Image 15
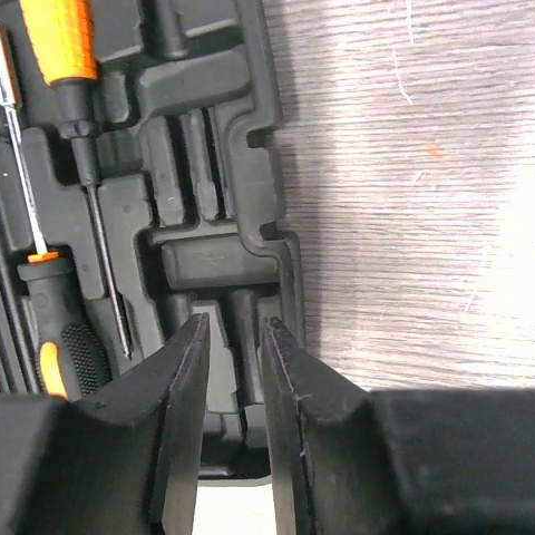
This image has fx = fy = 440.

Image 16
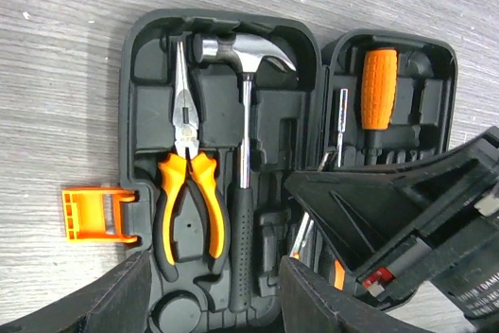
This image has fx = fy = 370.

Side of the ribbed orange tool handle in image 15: left.
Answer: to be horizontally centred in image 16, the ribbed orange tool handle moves left.
